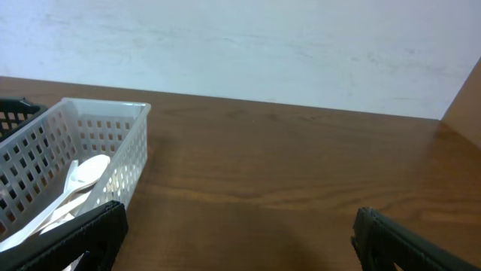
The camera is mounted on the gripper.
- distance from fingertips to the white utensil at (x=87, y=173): 24.1 cm
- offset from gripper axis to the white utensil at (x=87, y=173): left: 16.8 cm; down: 7.9 cm
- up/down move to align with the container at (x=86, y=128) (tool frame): down: 5.0 cm
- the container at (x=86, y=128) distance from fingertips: 29.2 cm
